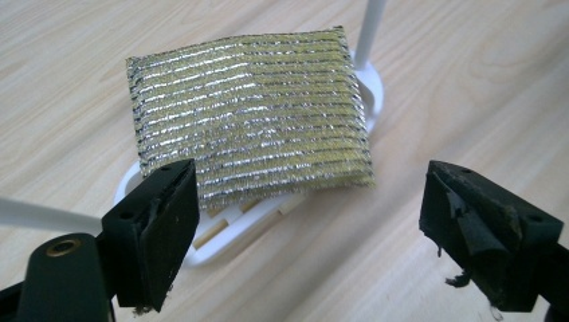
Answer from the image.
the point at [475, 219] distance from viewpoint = 2.9 in
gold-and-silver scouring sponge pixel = [251, 114]
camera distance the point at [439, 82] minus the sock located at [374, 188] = can't see any sock
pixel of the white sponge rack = [224, 235]
